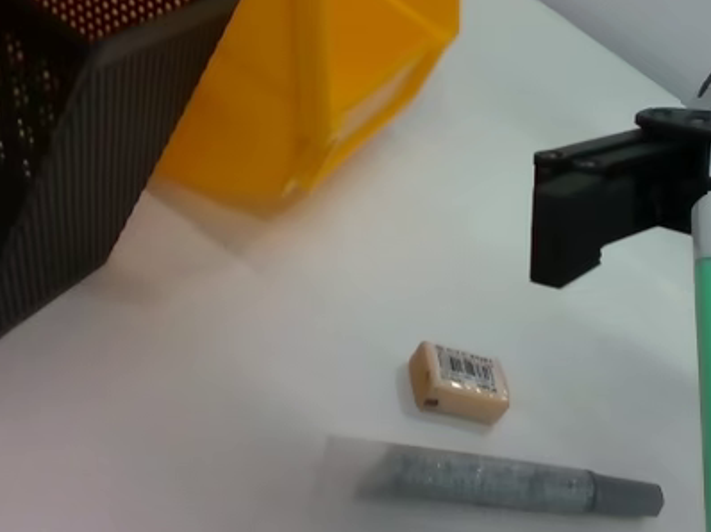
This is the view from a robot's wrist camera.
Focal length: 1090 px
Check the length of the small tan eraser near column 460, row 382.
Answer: 3.5 centimetres
